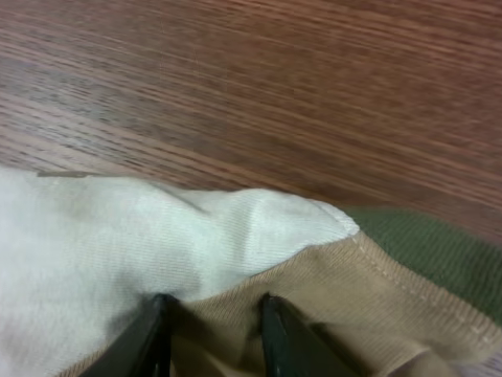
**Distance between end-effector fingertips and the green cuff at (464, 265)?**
7.4 centimetres.

